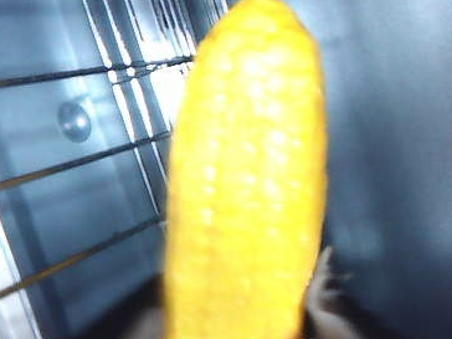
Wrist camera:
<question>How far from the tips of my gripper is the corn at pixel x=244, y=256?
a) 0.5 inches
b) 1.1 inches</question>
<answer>b</answer>
